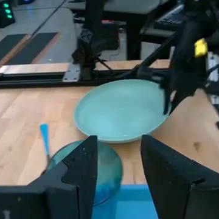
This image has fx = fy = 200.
Along the approach axis only, how far from the fingertips to the plate @ [122, 112]?
[a] 17 cm
[b] 11 cm
[c] 27 cm
[d] 41 cm
d

Along the approach axis only, how far from the fingertips to the cup @ [109, 173]?
[a] 10 cm
[b] 14 cm
a

Is the robot's tool lined up with the cup @ [109, 173], allowing 4 cm of error?
[a] No
[b] Yes
a

Do I correct left or right to get aligned with the plate @ [122, 112]?
[a] right
[b] left
a

